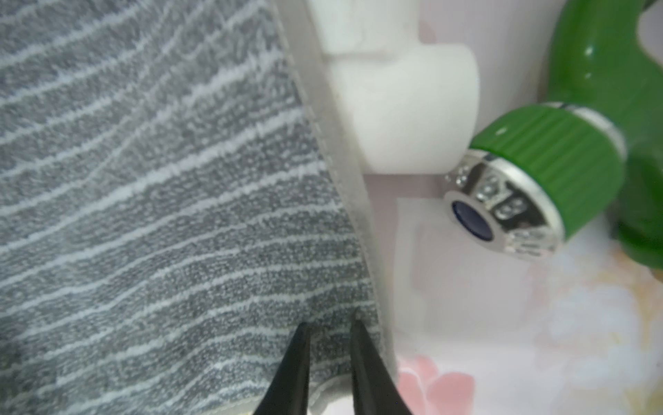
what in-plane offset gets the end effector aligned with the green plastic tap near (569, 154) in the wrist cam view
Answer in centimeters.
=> Right 6.1cm, then up 7.2cm
